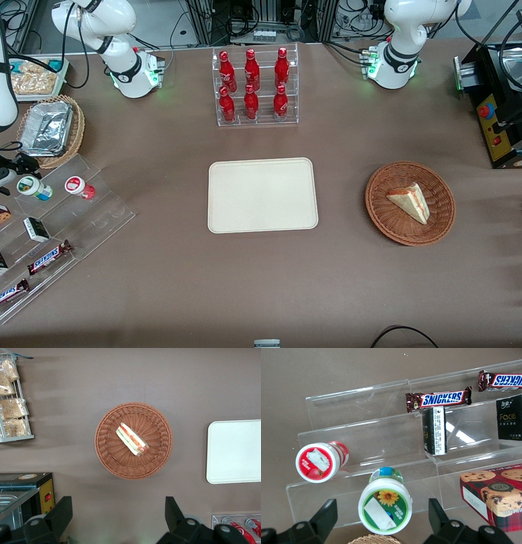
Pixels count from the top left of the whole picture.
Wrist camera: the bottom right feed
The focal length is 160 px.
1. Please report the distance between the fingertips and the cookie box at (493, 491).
12.1 centimetres from the fingertips.
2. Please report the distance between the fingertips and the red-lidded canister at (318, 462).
11.1 centimetres from the fingertips.
